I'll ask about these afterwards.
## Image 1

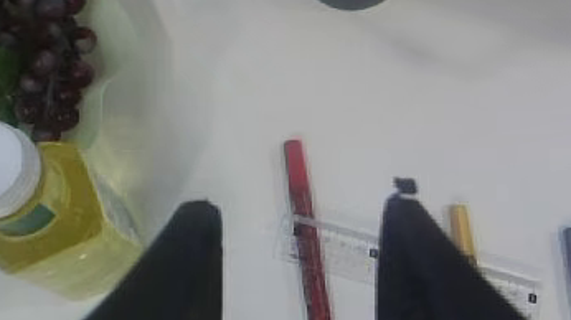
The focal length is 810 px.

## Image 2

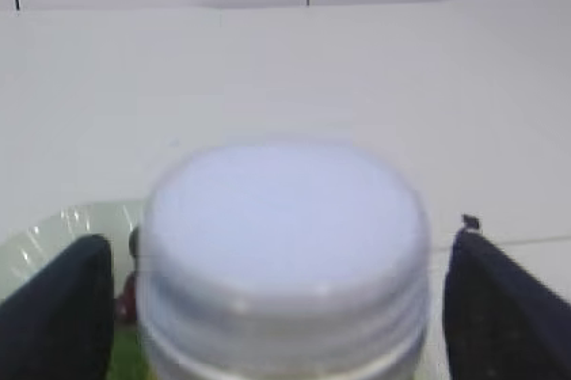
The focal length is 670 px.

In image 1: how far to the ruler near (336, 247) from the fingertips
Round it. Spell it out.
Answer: forty-two centimetres
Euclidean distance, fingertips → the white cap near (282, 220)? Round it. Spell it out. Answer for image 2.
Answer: four centimetres
